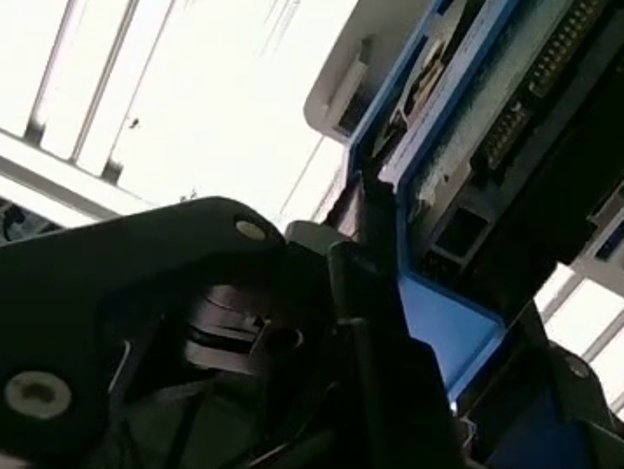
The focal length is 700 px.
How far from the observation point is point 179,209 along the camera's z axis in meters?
0.107

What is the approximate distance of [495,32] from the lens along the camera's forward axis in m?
0.134

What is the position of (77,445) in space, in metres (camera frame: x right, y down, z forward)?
(-0.021, 0.019, 0.064)

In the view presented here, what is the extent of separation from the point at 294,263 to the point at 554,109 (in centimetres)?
4.9

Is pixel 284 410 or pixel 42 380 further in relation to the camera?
pixel 284 410

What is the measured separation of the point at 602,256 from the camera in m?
0.324

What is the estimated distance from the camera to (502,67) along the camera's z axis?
12.5 centimetres

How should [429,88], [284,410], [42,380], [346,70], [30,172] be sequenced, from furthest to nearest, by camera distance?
1. [30,172]
2. [346,70]
3. [429,88]
4. [284,410]
5. [42,380]

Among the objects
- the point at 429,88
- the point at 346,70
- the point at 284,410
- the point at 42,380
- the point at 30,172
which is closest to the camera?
the point at 42,380

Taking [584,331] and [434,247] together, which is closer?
[434,247]

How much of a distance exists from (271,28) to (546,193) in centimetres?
23.7

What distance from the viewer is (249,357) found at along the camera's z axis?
0.355ft

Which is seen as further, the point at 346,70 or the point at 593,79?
the point at 346,70

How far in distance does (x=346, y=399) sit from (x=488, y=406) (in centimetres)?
5.3

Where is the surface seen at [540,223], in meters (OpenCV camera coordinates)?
(0.039, -0.002, 0.115)

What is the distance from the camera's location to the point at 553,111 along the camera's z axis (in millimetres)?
111

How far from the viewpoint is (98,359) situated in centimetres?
7.5

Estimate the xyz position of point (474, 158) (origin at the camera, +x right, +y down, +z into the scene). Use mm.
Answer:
(28, -13, 120)

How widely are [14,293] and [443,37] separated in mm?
137

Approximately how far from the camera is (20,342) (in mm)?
73

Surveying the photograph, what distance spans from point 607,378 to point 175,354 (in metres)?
0.355

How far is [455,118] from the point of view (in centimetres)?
13.9

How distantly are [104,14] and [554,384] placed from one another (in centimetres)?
28.7
